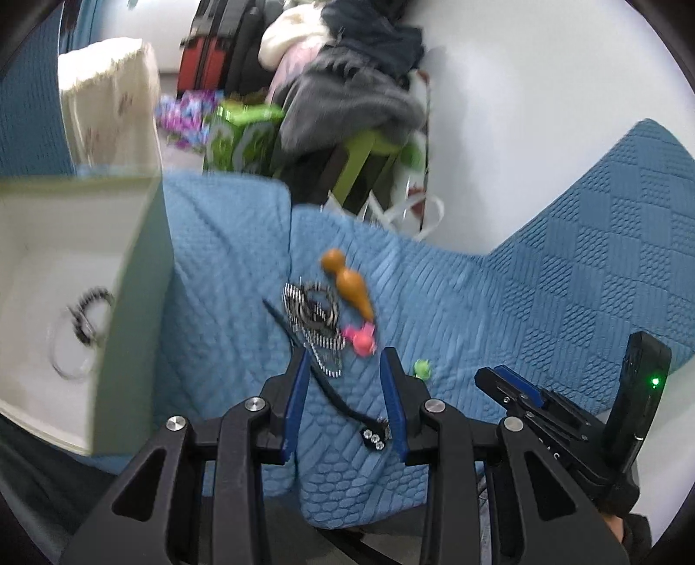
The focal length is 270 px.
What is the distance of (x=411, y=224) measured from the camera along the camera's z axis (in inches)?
27.94

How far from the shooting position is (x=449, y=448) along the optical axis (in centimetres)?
5.8

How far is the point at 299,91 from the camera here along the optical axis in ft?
1.759

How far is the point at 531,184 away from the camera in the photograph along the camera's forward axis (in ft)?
1.420

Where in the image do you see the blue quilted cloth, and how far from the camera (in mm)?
[500, 304], 407 mm

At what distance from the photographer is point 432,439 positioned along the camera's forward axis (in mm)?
67

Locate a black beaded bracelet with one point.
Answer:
(87, 301)

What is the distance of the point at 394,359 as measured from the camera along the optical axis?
108 millimetres

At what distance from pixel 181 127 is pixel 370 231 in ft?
3.461

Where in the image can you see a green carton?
(239, 131)

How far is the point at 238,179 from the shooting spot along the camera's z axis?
1.038 ft

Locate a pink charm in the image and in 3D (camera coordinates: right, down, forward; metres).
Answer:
(361, 339), at (0.017, 0.051, 0.254)

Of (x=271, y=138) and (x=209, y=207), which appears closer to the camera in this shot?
(x=209, y=207)

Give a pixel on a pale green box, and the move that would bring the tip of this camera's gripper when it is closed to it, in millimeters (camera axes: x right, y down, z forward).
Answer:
[130, 270], offset (-116, -44, -18)

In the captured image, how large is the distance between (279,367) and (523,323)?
38.8 cm

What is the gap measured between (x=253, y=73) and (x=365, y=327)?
1294mm

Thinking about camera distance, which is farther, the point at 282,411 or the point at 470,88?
the point at 470,88

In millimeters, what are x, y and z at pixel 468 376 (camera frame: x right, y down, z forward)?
(163, 117, 308)

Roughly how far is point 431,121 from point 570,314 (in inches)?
27.94

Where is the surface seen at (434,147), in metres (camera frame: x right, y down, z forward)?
(0.278, -0.427, 0.705)

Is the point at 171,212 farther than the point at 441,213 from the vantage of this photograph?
No

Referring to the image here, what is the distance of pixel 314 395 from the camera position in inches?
8.49

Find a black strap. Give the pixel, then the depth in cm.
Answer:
(334, 400), 21.8 cm
